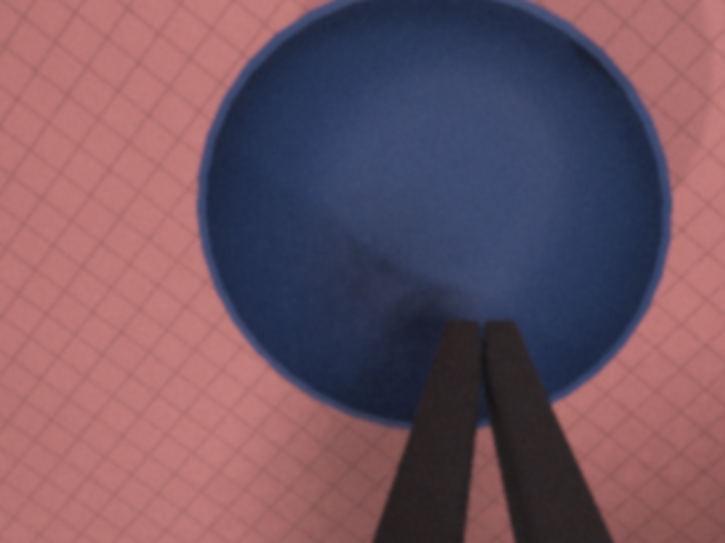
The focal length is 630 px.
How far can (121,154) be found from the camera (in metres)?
0.258

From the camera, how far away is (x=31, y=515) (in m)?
0.341

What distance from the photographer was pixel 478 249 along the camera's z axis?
0.245m

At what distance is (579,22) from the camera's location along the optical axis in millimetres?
206

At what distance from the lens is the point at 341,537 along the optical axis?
318 mm

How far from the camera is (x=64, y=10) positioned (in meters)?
0.238
